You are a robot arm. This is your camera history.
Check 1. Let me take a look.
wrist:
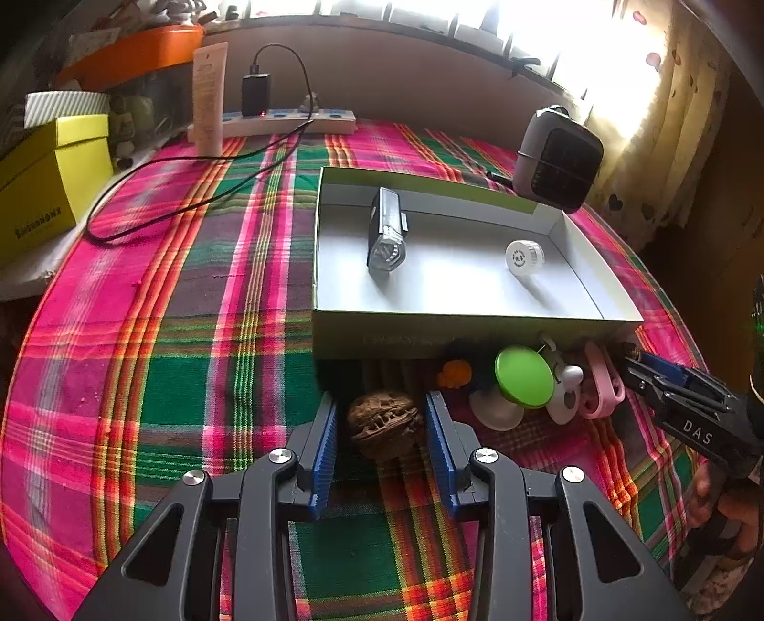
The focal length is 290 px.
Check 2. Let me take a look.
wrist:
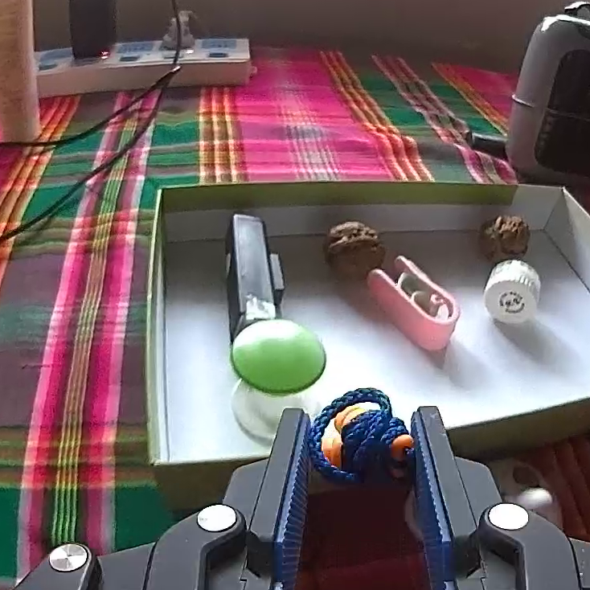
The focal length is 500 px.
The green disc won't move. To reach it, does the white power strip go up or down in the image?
down
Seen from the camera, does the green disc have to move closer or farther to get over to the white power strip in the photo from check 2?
farther
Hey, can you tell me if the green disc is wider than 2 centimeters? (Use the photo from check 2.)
yes
